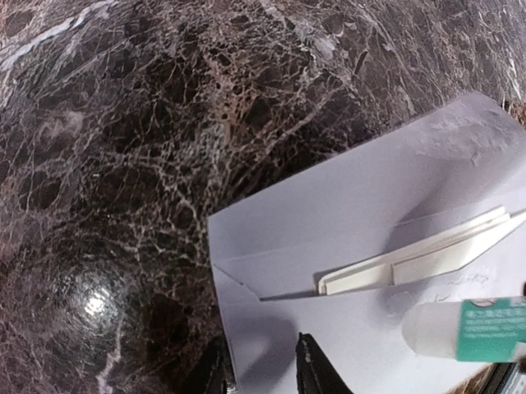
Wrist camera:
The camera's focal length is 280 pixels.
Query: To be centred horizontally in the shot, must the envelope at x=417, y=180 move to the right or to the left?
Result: left
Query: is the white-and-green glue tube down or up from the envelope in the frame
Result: down
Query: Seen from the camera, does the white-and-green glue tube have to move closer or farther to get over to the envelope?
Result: farther
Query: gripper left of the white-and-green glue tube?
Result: yes
